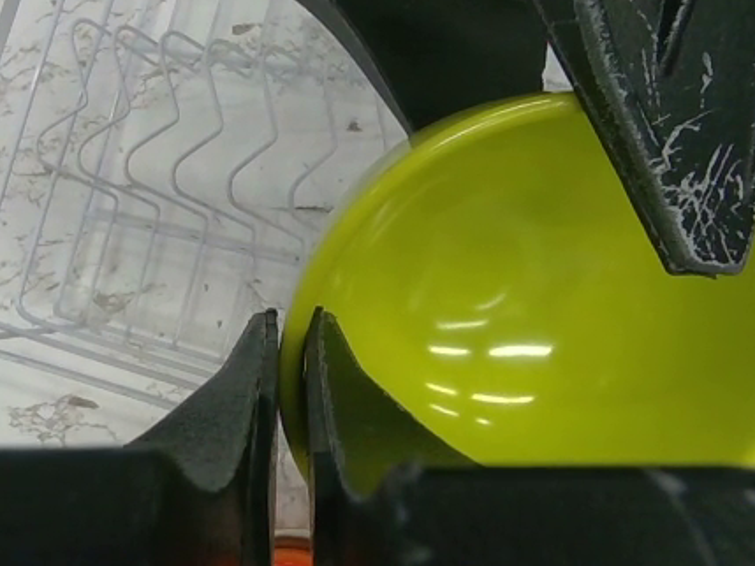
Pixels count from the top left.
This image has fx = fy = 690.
How far from the tips of my gripper is the lime green bowl located at <500, 294> (metres)? 0.063
How far must the jaws travel forward to reach the level of the dish rack located at <169, 130> (metres)? 0.249
lateral delta fingertips to the dish rack located at <169, 130>
Measure in metres. 0.081 to the left
